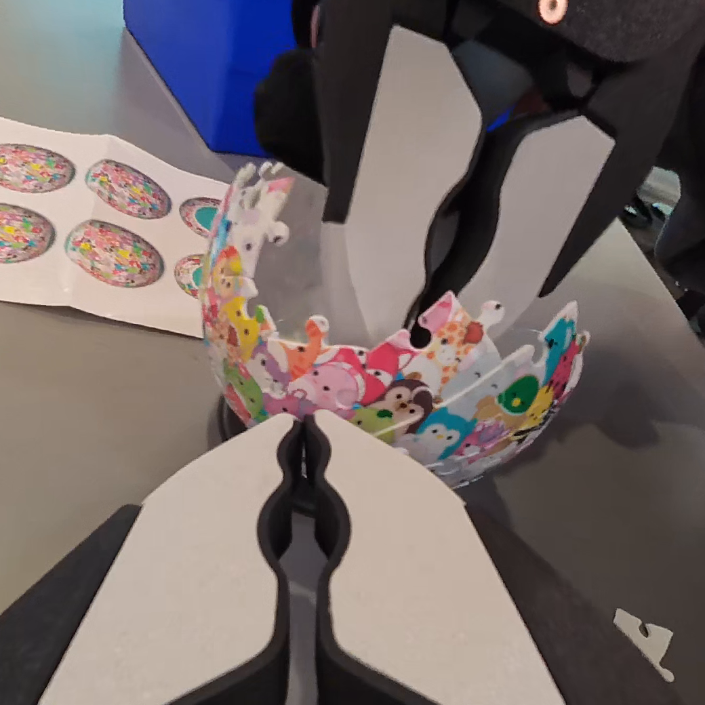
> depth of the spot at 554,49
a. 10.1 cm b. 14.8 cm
b
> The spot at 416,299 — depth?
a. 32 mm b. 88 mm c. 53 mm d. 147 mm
d
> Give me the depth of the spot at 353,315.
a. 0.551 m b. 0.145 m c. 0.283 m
b
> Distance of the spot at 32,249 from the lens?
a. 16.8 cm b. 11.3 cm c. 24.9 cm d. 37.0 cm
c
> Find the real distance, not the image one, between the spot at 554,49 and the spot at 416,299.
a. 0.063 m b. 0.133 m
a
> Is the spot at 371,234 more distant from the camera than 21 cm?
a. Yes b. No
b
